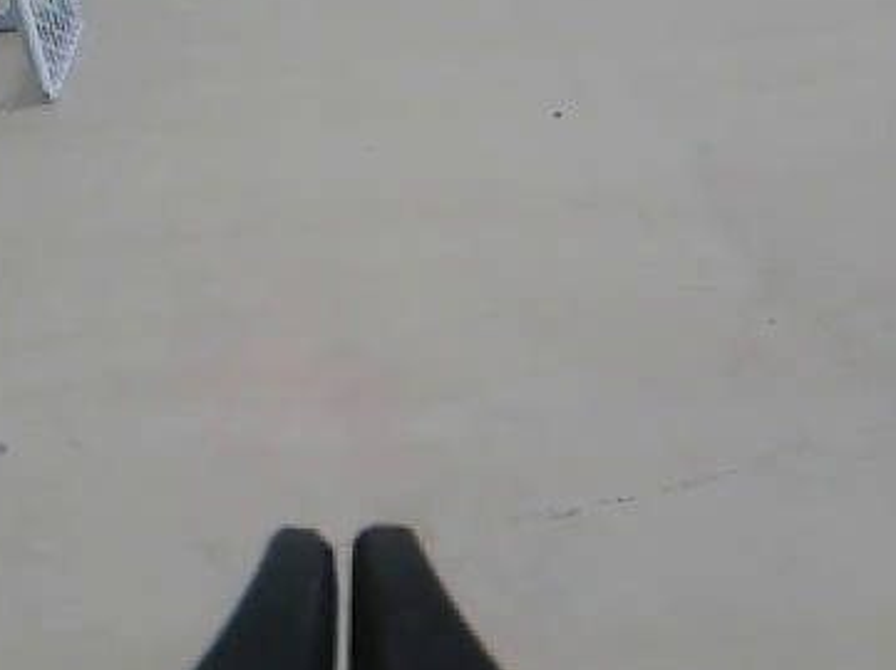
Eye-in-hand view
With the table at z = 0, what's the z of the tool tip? 0.164 m
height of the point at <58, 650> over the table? 0.000 m
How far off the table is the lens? 0.261 m
